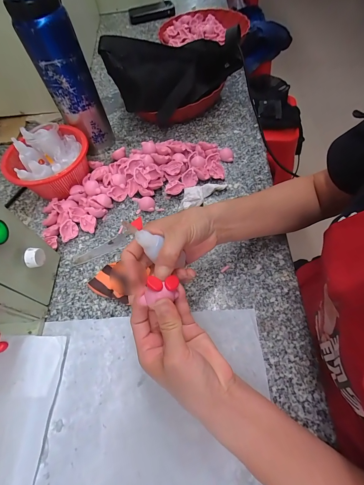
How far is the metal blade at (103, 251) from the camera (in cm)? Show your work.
Opposite edges: (74, 265), (126, 237)
Actual size ≈ 9.8 cm
Apparent size = sqrt((126 - 74)^2 + (265 - 237)^2) = 59 px
Focal length ≈ 250 px
Depth = focal length * actual size / apparent size = 250 * 9.8 / 59 = 41.5 cm
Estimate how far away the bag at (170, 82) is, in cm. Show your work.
Opposite edges: (106, 71), (242, 62)
Actual size ≈ 27.6 cm
Apparent size = sqrt((242 - 106)^2 + (71 - 62)^2) = 136 px
Depth = focal length * actual size / apparent size = 250 * 27.6 / 136 = 50.7 cm
